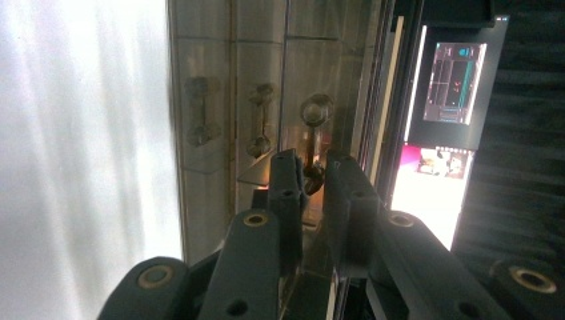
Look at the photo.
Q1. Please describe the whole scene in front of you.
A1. Your dark gripper jaws, with brass-coloured round fasteners, reach toward a brownish panelled surface carrying a row of metal fittings with rounded ends. A bright, whitish area with soft vertical streaks fills the left side. On the right, lit screen-like panels stand out against a dark background.

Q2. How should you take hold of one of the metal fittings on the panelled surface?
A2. Close the jaws gently around its narrow middle bar, and pull slowly in case it is attached to something that moves.

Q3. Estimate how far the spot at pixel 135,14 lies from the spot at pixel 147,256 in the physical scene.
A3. roughly 123 mm

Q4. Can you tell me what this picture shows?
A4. It shows dark gripper jaws in front of a panelled surface with metal handle-like fittings, with a bright pale area on one side and lit screens on the other.

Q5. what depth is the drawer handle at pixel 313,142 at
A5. roughly 117 mm

